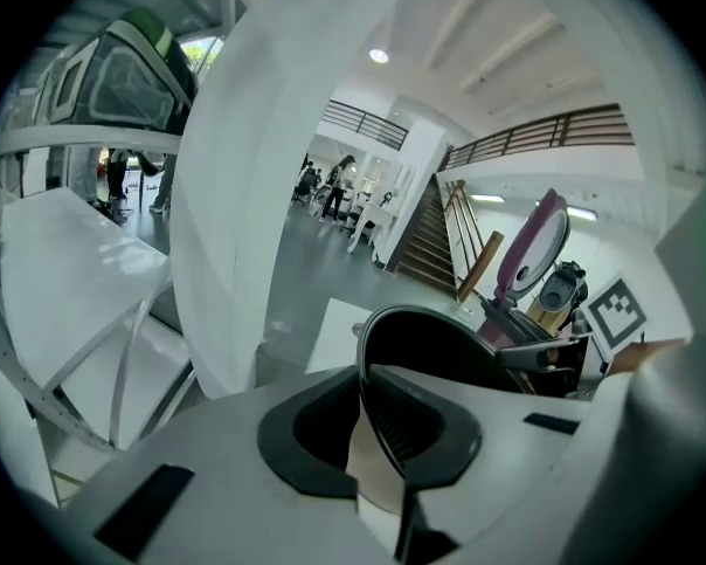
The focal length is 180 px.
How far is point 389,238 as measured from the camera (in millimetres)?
2344

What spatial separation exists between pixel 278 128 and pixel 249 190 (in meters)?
0.150

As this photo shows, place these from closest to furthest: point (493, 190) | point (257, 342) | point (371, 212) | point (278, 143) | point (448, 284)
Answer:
point (278, 143) → point (257, 342) → point (371, 212) → point (448, 284) → point (493, 190)

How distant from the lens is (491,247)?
2.217 meters

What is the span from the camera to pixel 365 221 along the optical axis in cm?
241.3

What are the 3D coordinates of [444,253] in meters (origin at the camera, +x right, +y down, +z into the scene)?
(1.750, -0.563, 3.097)

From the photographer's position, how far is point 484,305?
0.334 m

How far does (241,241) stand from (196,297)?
0.604 feet

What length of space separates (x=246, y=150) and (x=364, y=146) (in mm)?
5700

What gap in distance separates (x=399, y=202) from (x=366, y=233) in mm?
1377

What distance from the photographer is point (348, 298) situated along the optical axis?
64.25 inches

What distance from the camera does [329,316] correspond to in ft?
1.271

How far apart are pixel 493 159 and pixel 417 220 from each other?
8.354 feet

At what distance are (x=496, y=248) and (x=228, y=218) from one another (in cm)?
310.6

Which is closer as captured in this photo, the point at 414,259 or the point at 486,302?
the point at 486,302

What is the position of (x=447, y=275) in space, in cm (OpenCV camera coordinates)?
(163.3, -12.3, 282.5)

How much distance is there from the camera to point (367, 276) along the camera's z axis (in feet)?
7.081

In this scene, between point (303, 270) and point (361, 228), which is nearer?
point (303, 270)

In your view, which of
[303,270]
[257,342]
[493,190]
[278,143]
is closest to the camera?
[278,143]

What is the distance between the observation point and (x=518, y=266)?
0.279 meters

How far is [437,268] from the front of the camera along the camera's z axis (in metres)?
2.797

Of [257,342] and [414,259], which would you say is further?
[414,259]

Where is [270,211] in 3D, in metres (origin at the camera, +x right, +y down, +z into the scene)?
(-0.227, -0.195, 0.442)
